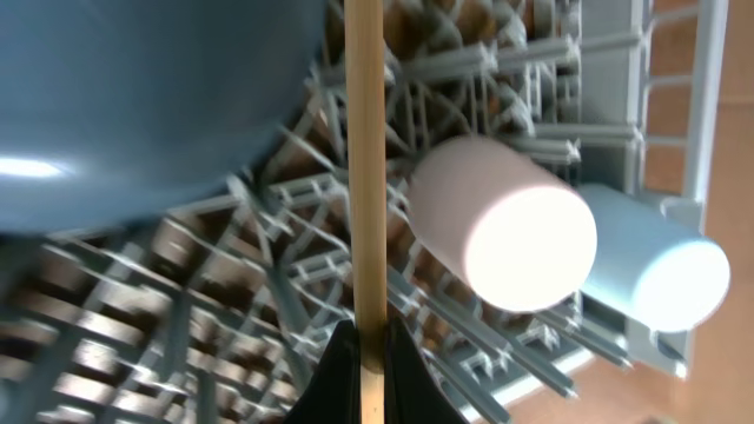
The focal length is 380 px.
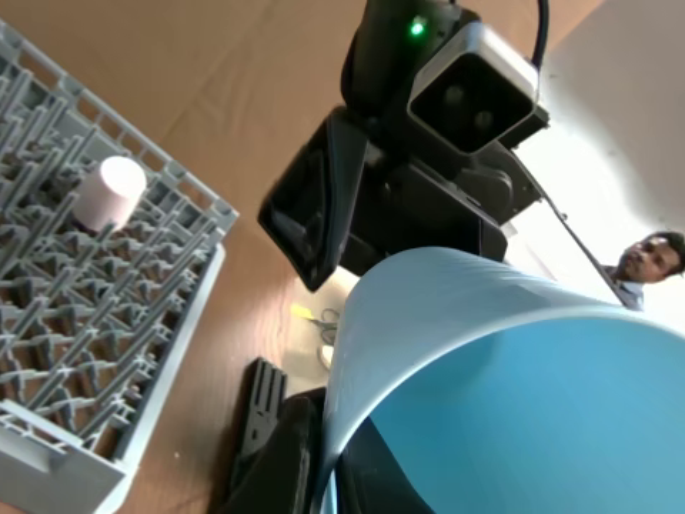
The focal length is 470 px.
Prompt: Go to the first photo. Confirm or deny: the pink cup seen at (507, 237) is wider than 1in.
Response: Yes

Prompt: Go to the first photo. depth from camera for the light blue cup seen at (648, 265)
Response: About 8.1in

